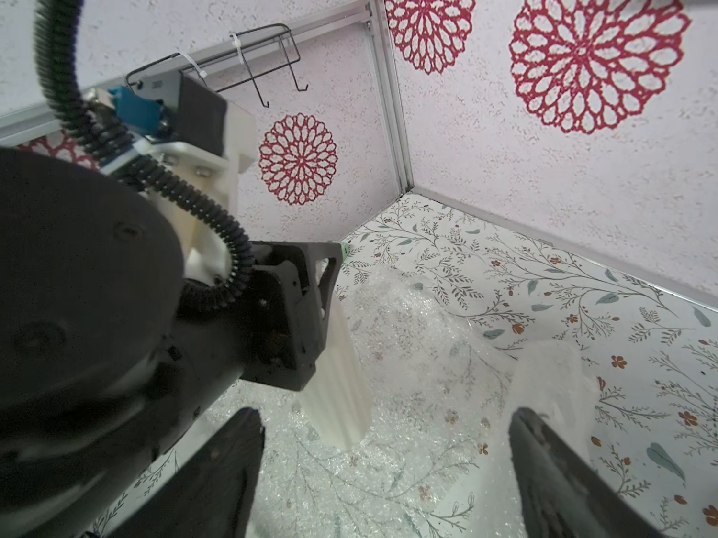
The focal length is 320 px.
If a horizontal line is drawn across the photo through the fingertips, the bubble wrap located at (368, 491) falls below it.
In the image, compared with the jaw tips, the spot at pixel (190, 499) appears lower.
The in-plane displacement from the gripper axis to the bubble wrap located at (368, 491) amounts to 2.0 centimeters to the left and 29.4 centimeters down.
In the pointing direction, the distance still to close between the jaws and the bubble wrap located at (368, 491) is 14.0 centimeters.
